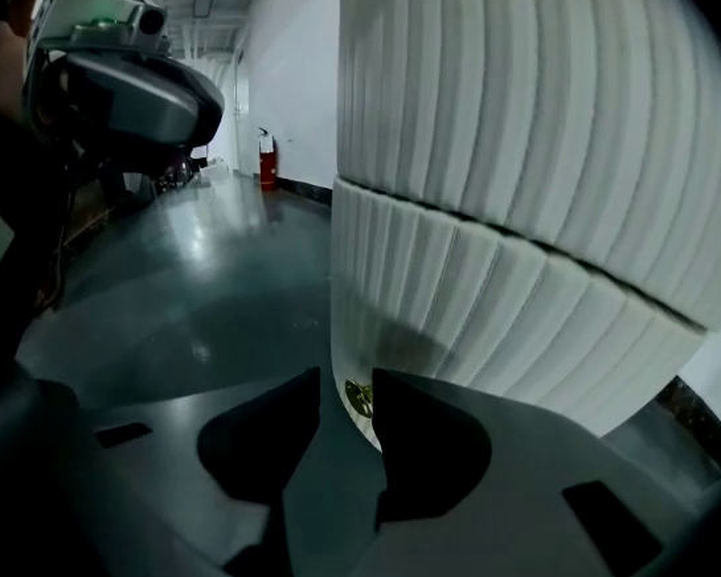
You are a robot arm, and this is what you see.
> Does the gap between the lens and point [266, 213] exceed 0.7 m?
yes
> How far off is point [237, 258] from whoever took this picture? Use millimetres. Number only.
554
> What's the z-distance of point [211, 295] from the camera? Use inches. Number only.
16
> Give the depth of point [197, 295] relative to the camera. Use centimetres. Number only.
40
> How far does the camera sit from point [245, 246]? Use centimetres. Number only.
62
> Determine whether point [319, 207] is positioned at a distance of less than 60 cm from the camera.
no
